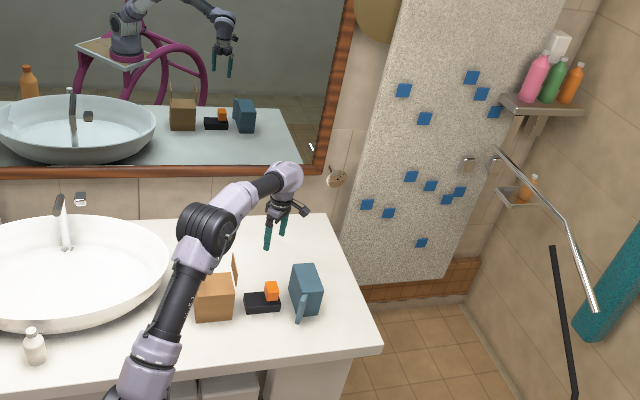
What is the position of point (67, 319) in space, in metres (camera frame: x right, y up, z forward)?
(-0.735, -0.348, 1.562)

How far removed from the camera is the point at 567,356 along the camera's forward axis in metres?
2.054

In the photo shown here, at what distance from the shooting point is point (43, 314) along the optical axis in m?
1.675

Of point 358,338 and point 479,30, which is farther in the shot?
point 479,30

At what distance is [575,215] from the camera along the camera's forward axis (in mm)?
2475

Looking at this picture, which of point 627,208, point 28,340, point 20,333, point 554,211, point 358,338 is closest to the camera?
point 28,340

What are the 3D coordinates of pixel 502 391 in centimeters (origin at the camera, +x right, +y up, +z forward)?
(96.9, -101.7, 285.0)

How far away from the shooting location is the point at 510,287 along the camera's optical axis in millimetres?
2921

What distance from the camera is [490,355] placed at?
304.5 cm

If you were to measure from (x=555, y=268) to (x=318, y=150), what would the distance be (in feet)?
3.469

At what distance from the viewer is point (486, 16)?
2057 mm

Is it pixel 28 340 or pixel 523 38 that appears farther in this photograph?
pixel 523 38

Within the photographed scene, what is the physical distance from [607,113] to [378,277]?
4.363 feet

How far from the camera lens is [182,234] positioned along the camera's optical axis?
1194mm

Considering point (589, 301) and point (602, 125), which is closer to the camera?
point (589, 301)

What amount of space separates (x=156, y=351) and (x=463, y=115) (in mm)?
1688

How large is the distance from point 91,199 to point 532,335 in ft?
7.301

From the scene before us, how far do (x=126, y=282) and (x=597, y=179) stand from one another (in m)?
1.982

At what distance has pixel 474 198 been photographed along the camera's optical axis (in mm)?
2680

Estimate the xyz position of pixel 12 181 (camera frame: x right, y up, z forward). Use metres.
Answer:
(-1.184, 0.071, 2.067)

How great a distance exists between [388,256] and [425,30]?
1196 millimetres

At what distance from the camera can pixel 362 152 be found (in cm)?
232.6

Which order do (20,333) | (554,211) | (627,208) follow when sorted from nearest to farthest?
1. (20,333)
2. (554,211)
3. (627,208)
